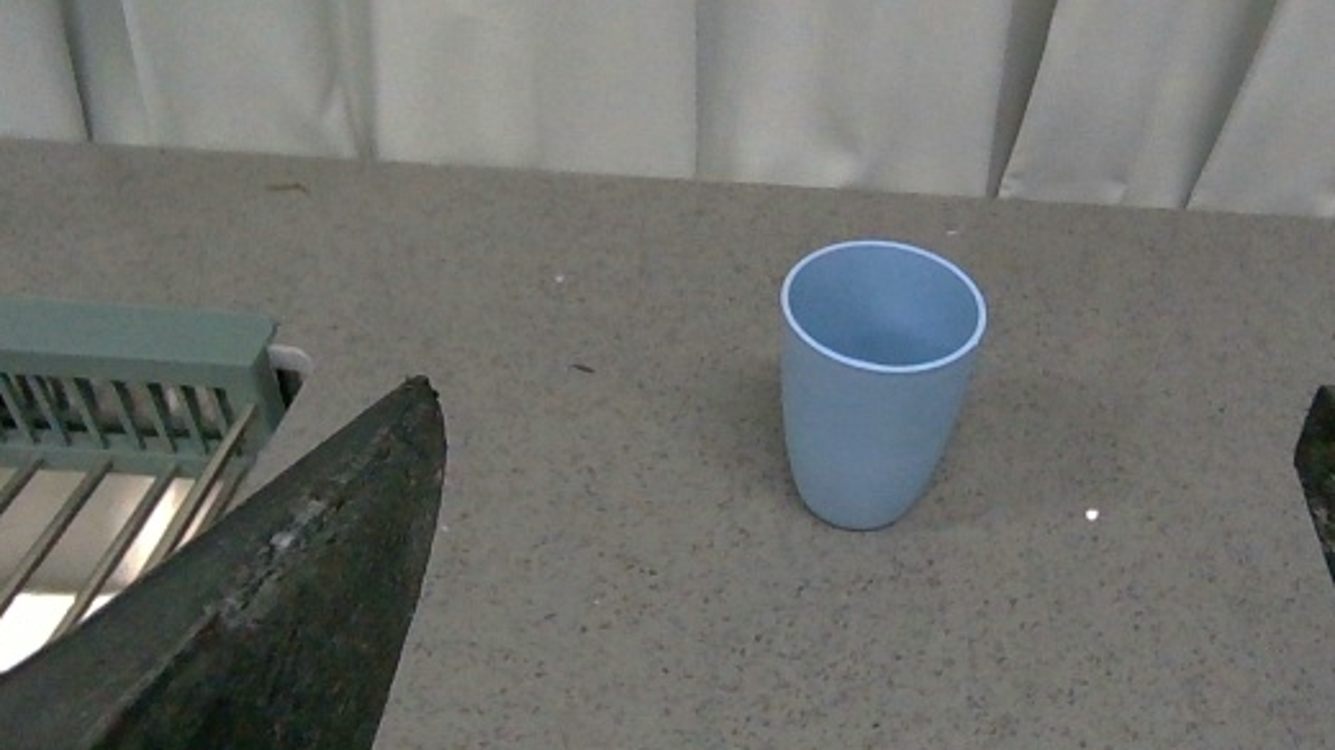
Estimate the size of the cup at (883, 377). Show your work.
Real size ≈ 11.7 cm
Opposite edges: (883, 242), (883, 525)
Apparent size = 525 − 242 = 283 px
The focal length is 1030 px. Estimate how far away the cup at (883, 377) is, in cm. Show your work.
Depth = focal length × real size ÷ apparent size = 1030 × 11.7 ÷ 283 = 42.6 cm
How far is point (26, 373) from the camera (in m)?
0.481
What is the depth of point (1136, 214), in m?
0.661
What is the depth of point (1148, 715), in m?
0.371
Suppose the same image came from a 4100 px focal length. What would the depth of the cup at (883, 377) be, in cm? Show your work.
Depth = focal length × real size ÷ apparent size = 4100 × 11.7 ÷ 283 = 169.5 cm
